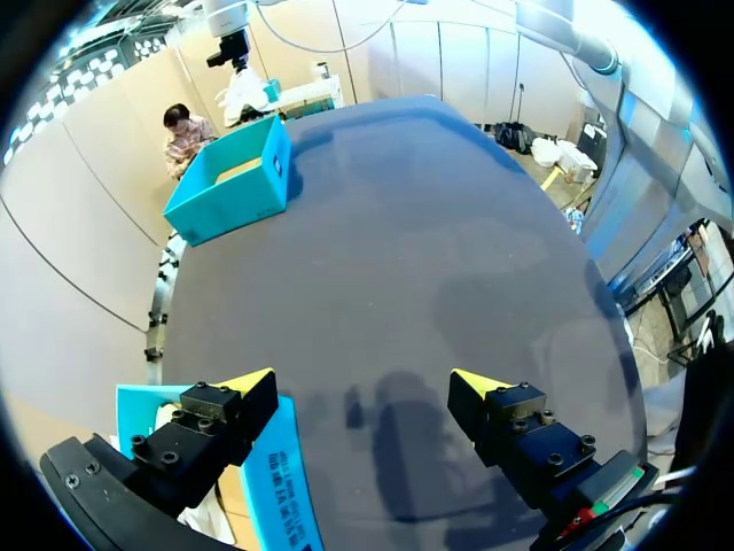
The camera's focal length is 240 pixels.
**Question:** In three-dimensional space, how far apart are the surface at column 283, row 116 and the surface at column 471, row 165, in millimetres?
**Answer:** 1813mm

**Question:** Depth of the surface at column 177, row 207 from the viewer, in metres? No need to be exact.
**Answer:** 0.42m

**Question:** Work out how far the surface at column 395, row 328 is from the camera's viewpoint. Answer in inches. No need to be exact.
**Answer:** 14in

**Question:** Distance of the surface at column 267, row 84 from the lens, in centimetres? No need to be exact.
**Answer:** 130cm

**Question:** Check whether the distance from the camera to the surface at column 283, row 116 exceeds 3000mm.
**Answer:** No

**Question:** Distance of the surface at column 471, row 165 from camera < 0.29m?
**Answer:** No

